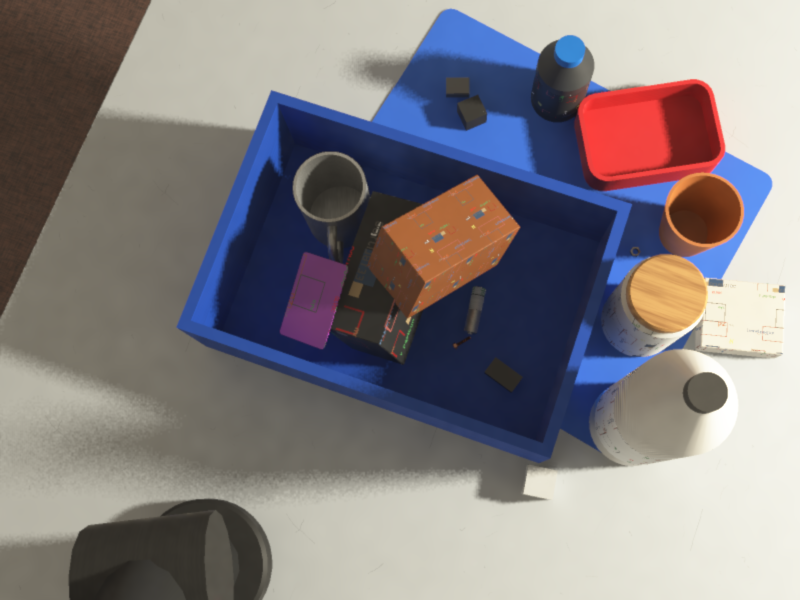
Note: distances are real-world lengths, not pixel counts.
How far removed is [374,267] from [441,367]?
0.512ft

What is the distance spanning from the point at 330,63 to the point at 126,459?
50.0 centimetres

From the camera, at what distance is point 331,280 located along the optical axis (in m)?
0.96

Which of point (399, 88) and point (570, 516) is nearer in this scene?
point (570, 516)

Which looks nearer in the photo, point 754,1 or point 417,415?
point 417,415

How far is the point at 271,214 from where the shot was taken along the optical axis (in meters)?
1.09

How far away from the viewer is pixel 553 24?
1125 millimetres

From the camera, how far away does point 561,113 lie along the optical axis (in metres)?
1.07

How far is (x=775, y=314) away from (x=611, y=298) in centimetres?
17.9

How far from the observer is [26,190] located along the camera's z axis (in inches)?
79.70

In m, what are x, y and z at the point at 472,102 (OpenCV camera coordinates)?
(0.080, -0.219, 1.082)

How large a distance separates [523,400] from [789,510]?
29.3cm

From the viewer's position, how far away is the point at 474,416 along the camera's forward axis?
103.4cm

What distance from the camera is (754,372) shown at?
1034mm

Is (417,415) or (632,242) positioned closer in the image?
(417,415)

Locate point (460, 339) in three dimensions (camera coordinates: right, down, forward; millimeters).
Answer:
(65, 43, 1051)

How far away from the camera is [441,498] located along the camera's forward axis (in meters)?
1.02

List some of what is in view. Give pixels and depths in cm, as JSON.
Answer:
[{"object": "block", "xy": [457, 87], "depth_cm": 110.2}]
